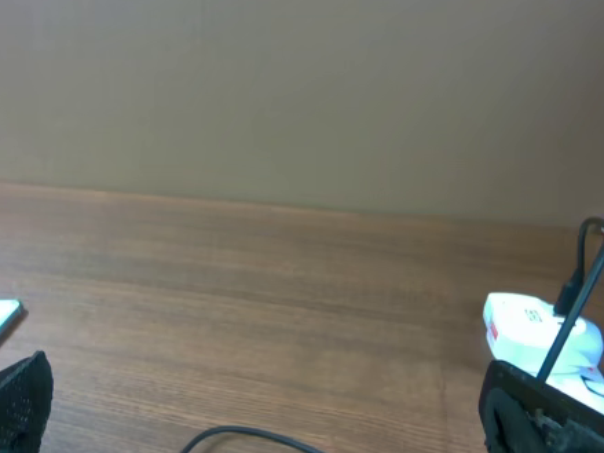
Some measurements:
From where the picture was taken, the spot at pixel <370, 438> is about 0.303m away.
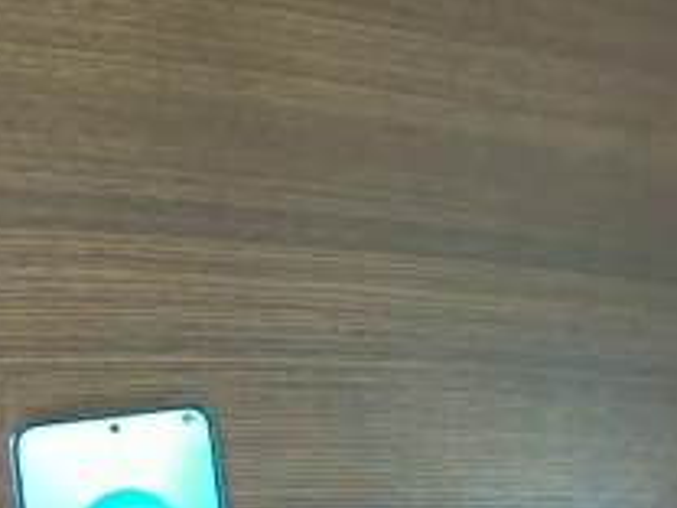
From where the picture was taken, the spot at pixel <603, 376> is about 0.445m away.
